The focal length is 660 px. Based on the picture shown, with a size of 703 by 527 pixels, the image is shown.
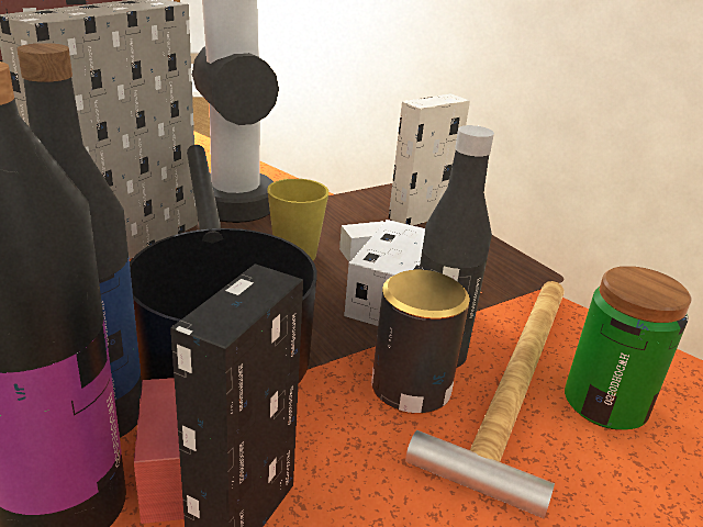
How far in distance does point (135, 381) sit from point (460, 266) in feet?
0.96

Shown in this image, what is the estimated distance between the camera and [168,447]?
17.47 inches

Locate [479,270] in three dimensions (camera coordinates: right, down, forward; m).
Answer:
(0.116, 0.006, 0.595)

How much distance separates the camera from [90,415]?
40.3cm

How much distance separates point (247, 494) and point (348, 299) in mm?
300

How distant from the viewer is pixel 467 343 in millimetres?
639

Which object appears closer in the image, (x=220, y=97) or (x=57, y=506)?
(x=57, y=506)

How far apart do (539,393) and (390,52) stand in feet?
2.62

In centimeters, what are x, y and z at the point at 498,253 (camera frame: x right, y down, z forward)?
(19.3, -1.4, 86.5)

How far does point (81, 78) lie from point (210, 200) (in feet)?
0.56

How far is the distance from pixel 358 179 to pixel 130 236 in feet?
2.27

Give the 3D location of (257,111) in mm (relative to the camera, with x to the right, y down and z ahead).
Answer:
(-118, -192, 825)

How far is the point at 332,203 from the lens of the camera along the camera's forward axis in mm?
961

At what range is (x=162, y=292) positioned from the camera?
647 millimetres

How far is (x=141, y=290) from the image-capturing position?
0.61 meters

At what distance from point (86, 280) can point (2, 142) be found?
0.287ft

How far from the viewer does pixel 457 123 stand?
0.88 m

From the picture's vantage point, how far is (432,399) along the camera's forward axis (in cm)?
57.2

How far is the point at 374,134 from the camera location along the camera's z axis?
4.309 feet
